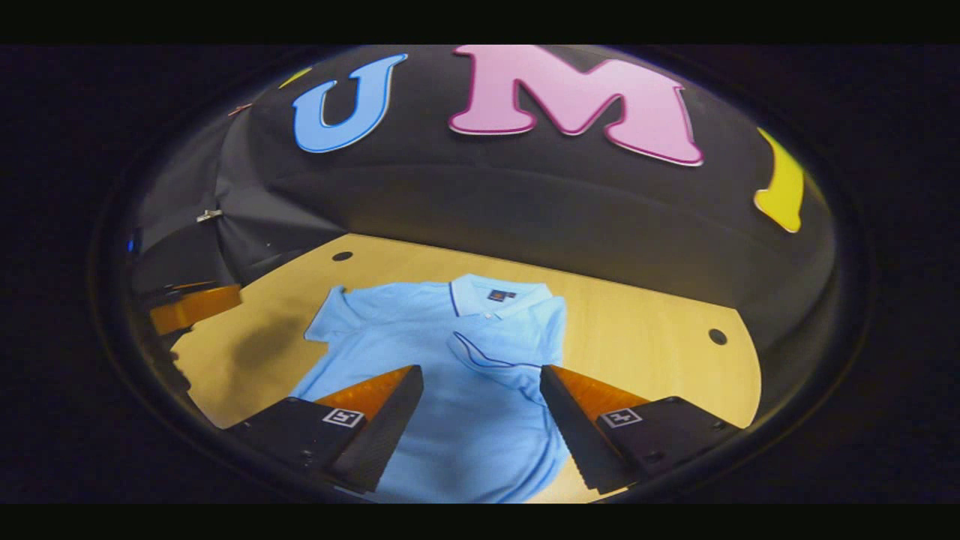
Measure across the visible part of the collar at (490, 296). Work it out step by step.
Actual size ≈ 16.7 cm
Edge pixels: (451, 294), (546, 299)
Size in the image = √((546 - 451)² + (299 - 294)²) = 95 px
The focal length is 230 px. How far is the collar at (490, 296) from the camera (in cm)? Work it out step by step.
Depth = focal length × actual size / size in the image = 230 × 16.7 / 95 = 40.4 cm
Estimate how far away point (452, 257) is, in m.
0.52
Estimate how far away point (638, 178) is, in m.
0.23
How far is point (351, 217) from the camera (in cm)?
54.2
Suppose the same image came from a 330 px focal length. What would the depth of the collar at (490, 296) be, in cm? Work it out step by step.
Depth = focal length × actual size / size in the image = 330 × 16.7 / 95 = 58.0 cm
